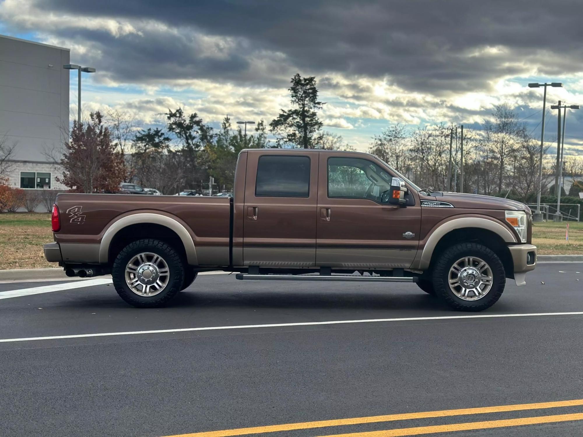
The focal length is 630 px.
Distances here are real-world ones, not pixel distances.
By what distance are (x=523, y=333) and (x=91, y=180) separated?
26134 mm

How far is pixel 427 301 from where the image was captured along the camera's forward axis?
9672mm

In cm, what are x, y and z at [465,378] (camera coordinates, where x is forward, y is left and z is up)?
(543, -150, -138)

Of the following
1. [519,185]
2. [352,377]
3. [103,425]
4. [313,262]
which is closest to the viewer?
[103,425]

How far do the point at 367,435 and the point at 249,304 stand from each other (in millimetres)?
5100

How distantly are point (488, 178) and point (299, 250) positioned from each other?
47.0 m

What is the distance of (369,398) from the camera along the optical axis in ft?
16.0

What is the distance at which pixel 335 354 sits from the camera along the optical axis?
20.5 feet

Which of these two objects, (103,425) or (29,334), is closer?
(103,425)

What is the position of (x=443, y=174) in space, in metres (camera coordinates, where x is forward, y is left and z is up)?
(51.38, -12.38, 3.60)

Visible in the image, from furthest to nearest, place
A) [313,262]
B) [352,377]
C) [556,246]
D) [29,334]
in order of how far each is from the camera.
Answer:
[556,246], [313,262], [29,334], [352,377]

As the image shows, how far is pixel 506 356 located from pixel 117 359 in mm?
3771

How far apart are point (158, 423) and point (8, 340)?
318 cm

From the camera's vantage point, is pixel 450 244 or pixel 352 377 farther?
pixel 450 244

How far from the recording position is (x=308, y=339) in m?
6.89

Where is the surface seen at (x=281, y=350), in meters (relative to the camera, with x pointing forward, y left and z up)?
(6.38, 0.10, -1.34)

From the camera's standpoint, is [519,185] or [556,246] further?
[519,185]

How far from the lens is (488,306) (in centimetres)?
868

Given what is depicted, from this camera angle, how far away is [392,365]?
19.1ft

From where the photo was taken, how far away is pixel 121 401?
4746 millimetres

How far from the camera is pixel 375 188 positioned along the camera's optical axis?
28.5 feet

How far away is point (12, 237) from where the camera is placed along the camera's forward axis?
1816 centimetres

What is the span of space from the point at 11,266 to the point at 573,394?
34.7 ft
